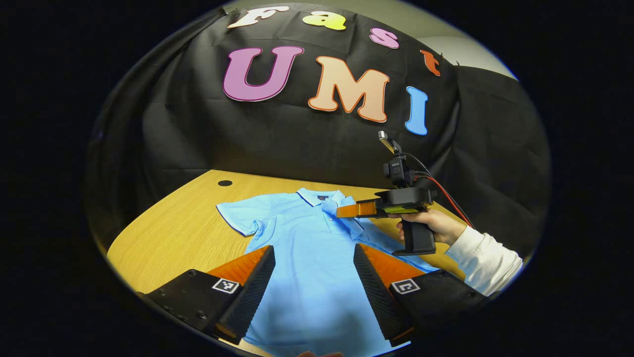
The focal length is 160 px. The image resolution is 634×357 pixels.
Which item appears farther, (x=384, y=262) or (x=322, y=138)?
(x=322, y=138)

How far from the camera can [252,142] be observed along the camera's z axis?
1.827ft

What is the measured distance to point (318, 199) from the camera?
0.479m

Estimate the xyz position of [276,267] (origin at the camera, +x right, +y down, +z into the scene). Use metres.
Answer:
(-0.064, 0.153, 0.211)

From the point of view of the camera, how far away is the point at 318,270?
0.702 ft

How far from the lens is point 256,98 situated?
48.7 cm

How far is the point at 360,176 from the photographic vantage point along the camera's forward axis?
66.0cm

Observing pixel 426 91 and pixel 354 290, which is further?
pixel 426 91

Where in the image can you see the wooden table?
(168, 233)

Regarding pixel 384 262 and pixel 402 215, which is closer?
pixel 384 262

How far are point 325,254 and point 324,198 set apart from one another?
27.4 centimetres

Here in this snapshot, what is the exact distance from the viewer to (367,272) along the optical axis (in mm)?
101

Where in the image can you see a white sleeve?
(488, 258)

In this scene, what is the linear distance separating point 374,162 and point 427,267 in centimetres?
51.8

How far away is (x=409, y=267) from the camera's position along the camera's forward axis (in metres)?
0.089

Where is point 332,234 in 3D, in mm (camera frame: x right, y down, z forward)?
(32, 127, 316)

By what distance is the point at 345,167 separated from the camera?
0.635 m

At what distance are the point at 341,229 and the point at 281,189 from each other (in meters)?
0.269

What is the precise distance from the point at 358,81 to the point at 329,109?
19.3 cm
